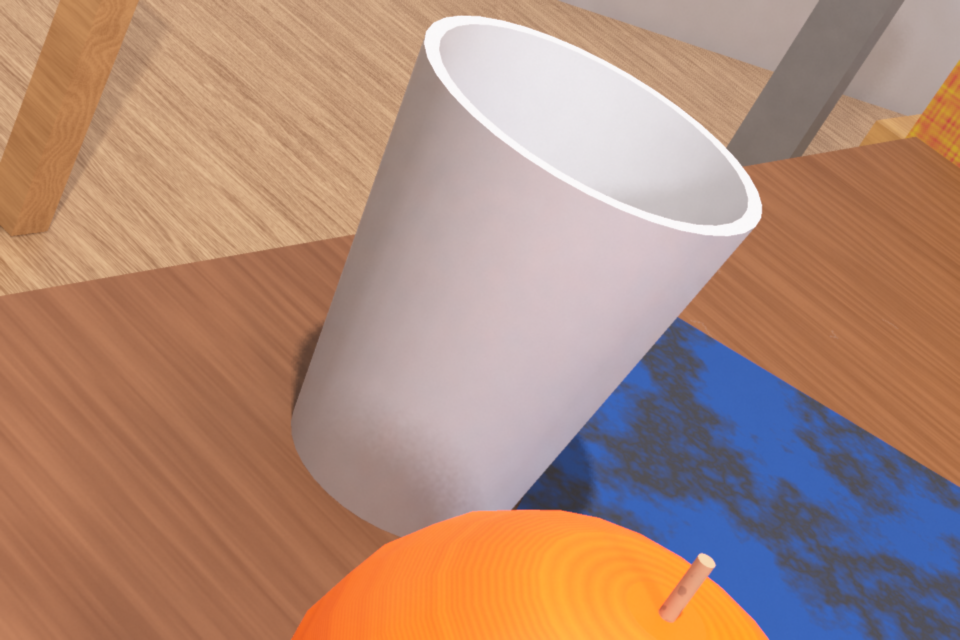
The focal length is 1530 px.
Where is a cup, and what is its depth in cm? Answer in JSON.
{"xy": [507, 272], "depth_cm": 27.6}
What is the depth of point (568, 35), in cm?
371.6
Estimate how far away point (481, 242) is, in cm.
27.6
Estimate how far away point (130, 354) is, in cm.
32.4
